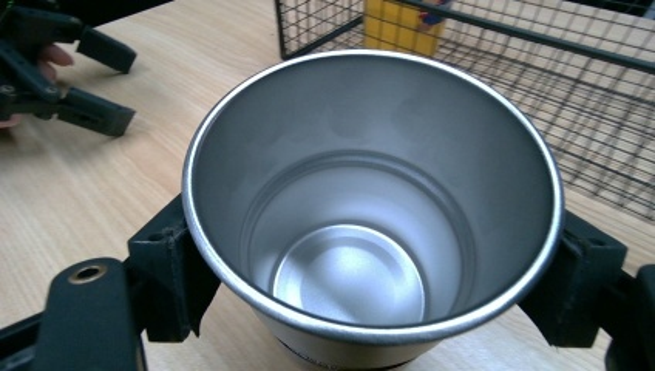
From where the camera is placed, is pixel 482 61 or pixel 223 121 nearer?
pixel 223 121

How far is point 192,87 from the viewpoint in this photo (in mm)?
286

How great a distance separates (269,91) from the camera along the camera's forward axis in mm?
88

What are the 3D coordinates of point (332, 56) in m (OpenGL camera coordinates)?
(0.002, 0.034, -0.090)

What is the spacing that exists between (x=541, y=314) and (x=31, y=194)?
0.270 meters

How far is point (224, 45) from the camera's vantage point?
336mm

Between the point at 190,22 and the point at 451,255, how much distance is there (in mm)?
394

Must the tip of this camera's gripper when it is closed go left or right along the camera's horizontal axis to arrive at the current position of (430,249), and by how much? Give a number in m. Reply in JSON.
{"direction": "right", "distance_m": 0.025}

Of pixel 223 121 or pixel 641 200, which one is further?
pixel 641 200

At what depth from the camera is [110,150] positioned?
0.771ft

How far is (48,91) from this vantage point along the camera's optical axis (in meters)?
0.197

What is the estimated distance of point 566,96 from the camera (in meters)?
0.262

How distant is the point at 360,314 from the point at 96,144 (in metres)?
0.231

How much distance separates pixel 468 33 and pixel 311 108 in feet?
1.043

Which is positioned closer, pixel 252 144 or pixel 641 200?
pixel 252 144

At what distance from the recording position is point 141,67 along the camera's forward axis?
0.313m

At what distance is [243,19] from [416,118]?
347 mm

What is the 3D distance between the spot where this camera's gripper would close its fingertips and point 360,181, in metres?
0.010

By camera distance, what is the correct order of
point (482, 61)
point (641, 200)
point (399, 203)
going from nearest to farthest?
1. point (399, 203)
2. point (641, 200)
3. point (482, 61)

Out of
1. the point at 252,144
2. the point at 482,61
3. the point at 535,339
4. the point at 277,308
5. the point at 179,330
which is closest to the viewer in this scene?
the point at 277,308

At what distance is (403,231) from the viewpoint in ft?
0.396

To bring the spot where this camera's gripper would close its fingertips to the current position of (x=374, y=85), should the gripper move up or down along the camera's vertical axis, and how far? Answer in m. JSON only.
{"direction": "up", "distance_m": 0.035}

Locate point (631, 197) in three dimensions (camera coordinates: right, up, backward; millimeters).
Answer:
(177, -7, -194)

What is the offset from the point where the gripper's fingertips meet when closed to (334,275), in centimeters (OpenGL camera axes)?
(-0.6, -2.5, -0.6)

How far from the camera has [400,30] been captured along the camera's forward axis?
0.247 meters

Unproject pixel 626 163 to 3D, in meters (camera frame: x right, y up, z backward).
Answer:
(0.189, 0.014, -0.210)

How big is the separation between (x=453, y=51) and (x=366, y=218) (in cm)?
25.7
